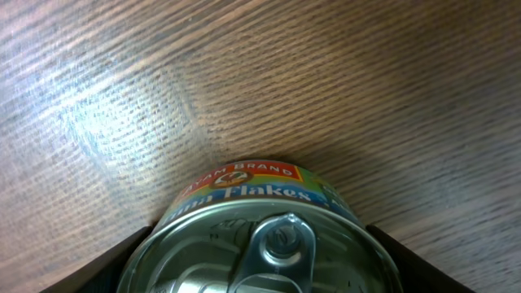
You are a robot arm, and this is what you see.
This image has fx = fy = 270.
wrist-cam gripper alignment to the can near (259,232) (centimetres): 0.1 to the right; 2.7 up
